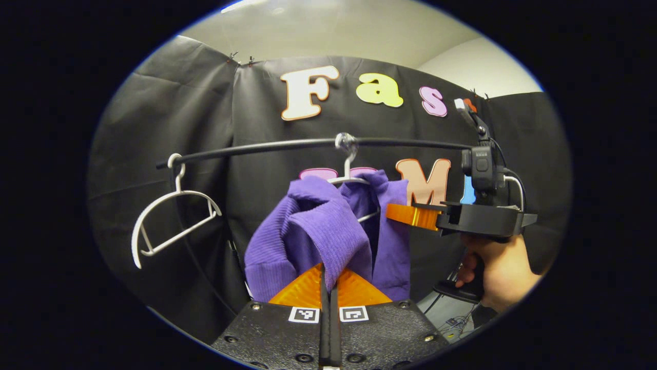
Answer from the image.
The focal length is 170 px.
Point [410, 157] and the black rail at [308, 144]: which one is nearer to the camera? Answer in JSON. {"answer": "black rail at [308, 144]"}
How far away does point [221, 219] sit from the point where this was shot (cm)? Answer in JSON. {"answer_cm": 56.3}
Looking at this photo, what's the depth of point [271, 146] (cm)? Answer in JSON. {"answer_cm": 26.2}
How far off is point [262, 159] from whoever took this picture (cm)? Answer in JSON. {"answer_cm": 61.0}
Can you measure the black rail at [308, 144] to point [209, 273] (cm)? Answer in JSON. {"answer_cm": 62.1}
